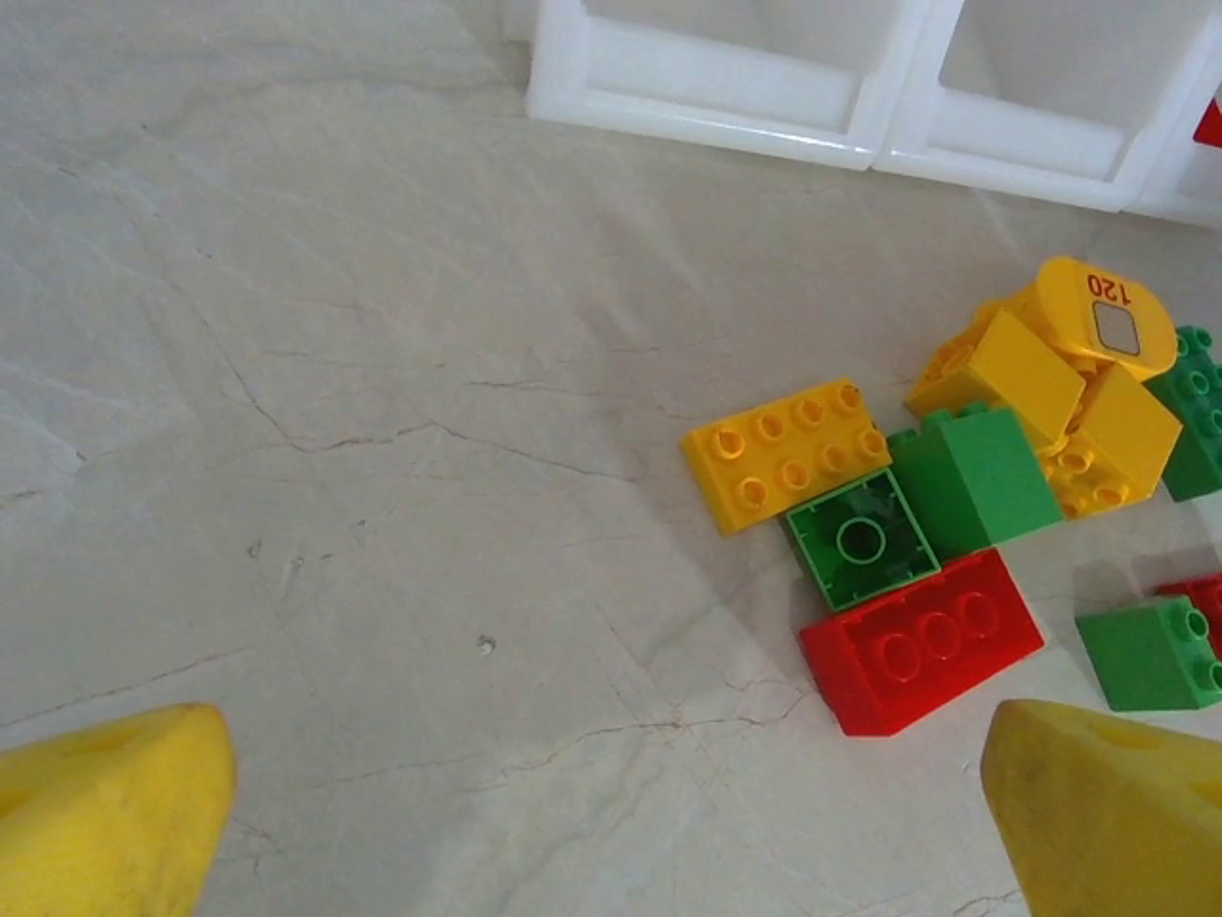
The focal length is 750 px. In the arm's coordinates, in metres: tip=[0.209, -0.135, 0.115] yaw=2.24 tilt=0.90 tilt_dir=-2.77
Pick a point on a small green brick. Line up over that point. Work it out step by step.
Small green brick: at (1152, 658)
Spot straight below the gripper: (464, 759)
Error right in the image ≈ 0.207 m
Error up in the image ≈ 0.028 m
Image right, in the arm's axes = (cos(yaw), sin(yaw)) = (cos(2.24), sin(2.24)) = (-0.620, 0.784)
Image up, in the arm's axes = (-sin(yaw), cos(yaw)) = (-0.784, -0.620)
Move = error right × image right + error up × image up = 0.207 × (-0.620, 0.784) + 0.028 × (-0.784, -0.620) = (-0.150, 0.145) m
New position = tip + move = (0.209, -0.135) + (-0.150, 0.145) = (0.059, 0.010) m
Distance to move = √((-0.150)² + 0.145²) = 0.209 m
Lined up before moving (within 0.02 m)? 0.209 ≥ 0.02, so no
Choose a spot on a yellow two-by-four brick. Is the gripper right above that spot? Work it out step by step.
Yellow two-by-four brick: at (766, 459)
Spot straight below the gripper: (464, 759)
Error right in the image ≈ 0.081 m
Error up in the image ≈ 0.081 m
Image right, in the arm's axes = (cos(yaw), sin(yaw)) = (cos(2.24), sin(2.24)) = (-0.620, 0.784)
Image up, in the arm's axes = (-sin(yaw), cos(yaw)) = (-0.784, -0.620)
Move = error right × image right + error up × image up = 0.081 × (-0.620, 0.784) + 0.081 × (-0.784, -0.620) = (-0.114, 0.013) m
New position = tip + move = (0.209, -0.135) + (-0.114, 0.013) = (0.095, -0.122) m
Distance to move = √((-0.114)² + 0.013²) = 0.115 m
Lined up (within 0.02 m)? 0.115 ≥ 0.02, so no
